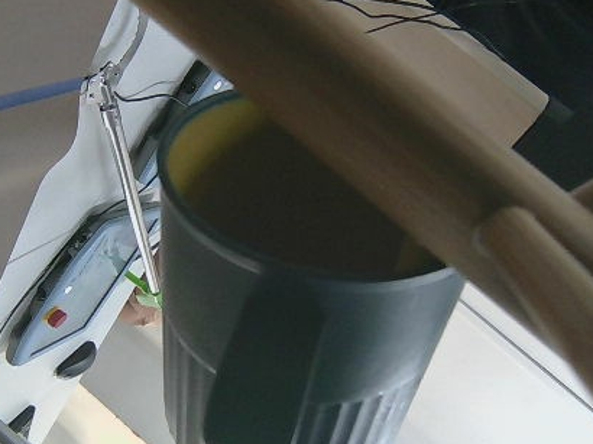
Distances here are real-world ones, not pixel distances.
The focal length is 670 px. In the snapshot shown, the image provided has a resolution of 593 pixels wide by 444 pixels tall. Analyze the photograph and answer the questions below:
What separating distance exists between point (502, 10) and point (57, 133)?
1.018 m

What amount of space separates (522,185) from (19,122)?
0.377 m

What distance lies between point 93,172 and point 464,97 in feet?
1.701

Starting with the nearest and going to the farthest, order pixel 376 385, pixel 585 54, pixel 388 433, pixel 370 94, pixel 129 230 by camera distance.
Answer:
pixel 370 94, pixel 376 385, pixel 388 433, pixel 129 230, pixel 585 54

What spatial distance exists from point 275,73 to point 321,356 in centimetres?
6.3

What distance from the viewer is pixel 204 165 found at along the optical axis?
16.5cm

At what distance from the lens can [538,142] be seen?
94.4cm

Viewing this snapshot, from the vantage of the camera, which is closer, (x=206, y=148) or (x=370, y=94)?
(x=370, y=94)

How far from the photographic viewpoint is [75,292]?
1.030 m

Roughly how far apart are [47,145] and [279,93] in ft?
1.275

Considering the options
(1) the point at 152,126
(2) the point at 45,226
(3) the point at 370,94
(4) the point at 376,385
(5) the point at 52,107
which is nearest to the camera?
(3) the point at 370,94

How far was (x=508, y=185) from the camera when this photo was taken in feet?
0.411

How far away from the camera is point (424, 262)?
5.79 inches

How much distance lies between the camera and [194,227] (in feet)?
0.482

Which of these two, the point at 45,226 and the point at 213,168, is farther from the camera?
the point at 45,226

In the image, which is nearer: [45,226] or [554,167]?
[45,226]

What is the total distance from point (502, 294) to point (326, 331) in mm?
39

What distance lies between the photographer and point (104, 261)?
104.6cm

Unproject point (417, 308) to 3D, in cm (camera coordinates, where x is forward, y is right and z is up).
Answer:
(14.9, 2.7, -1.9)

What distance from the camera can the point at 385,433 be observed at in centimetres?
18.3

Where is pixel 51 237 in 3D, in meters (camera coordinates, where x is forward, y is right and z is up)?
(0.887, -0.326, -0.021)

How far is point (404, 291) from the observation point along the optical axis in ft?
0.472

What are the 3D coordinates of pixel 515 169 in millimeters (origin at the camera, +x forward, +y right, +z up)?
(127, 41, 10)
